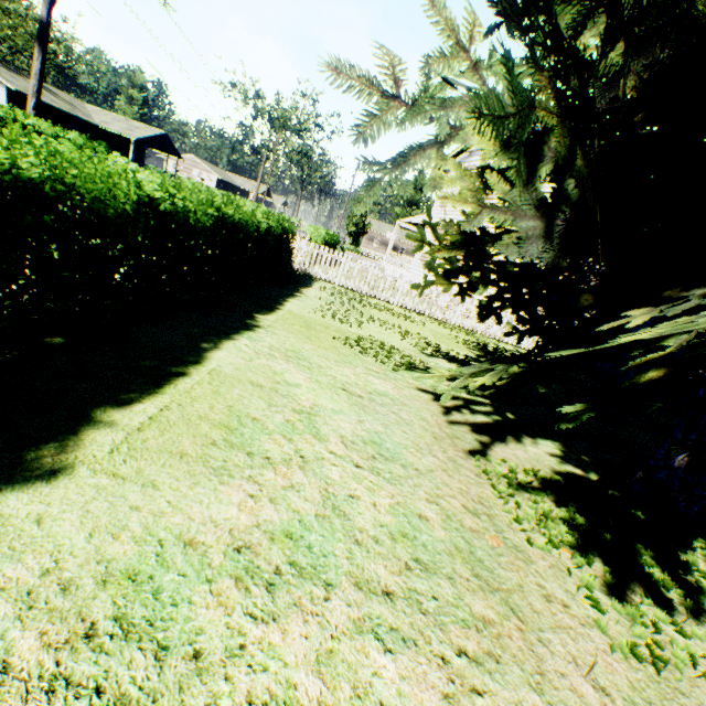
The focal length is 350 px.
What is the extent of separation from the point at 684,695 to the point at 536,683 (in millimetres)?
1100

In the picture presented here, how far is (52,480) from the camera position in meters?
2.15

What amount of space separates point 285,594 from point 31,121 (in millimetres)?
27220

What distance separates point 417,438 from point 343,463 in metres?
1.28

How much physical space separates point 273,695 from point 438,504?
198 centimetres

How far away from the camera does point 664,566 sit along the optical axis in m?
3.39

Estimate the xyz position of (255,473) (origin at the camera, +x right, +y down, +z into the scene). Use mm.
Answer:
(-768, 950, 2775)

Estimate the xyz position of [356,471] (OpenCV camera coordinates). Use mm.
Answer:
(35, 1085, 3230)

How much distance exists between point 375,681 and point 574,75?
3.59 m

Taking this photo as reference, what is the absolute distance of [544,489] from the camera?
4082mm

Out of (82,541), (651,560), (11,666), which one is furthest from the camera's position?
(651,560)

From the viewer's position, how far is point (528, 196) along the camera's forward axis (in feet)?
12.1

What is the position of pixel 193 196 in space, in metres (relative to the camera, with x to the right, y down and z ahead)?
(-2.20, -2.16, 4.88)

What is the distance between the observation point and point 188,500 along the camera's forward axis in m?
2.34

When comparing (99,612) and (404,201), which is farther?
(404,201)

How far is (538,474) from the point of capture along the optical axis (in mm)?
4309

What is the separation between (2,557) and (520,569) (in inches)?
127

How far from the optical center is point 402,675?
1.78m

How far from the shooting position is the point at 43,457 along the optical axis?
2.28 meters

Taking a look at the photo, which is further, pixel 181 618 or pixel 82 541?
pixel 82 541

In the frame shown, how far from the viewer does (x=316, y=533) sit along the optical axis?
2.43 m

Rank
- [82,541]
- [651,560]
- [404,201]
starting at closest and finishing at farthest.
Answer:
[82,541], [651,560], [404,201]
